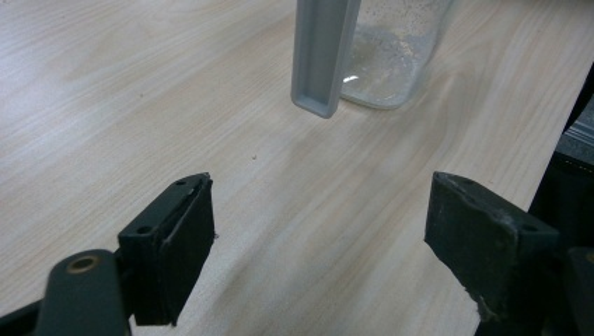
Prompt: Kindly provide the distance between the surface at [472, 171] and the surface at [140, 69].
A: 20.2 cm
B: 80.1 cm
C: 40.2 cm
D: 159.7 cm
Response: A

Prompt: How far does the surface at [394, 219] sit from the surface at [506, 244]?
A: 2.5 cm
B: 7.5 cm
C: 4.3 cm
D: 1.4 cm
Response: B

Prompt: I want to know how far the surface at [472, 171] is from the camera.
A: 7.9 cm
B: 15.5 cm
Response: B

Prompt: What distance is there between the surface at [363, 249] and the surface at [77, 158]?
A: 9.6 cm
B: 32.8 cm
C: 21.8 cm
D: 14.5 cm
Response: D

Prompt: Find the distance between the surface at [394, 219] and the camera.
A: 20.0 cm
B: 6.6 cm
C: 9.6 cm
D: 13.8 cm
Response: D

